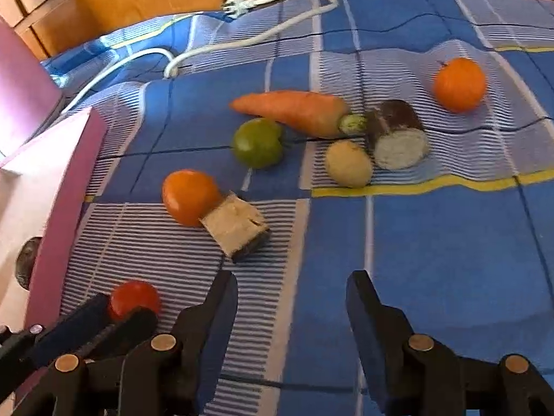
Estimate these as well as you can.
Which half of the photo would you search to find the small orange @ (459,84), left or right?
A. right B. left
A
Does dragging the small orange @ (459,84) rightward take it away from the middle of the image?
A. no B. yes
B
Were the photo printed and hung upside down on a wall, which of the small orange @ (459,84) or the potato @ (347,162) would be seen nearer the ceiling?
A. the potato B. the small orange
A
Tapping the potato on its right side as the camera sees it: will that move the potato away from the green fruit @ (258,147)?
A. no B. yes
A
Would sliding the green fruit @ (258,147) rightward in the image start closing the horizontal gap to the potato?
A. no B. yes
B
